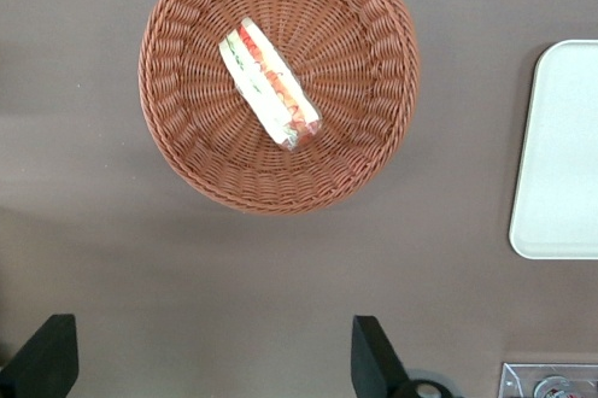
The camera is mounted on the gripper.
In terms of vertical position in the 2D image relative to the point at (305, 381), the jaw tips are further up.
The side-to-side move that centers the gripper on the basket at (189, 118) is 59 millimetres to the left.
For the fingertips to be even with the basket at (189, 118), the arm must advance 398 millimetres.
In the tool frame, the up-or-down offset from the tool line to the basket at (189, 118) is 50 millimetres up.
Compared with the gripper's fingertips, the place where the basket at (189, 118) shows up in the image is higher.
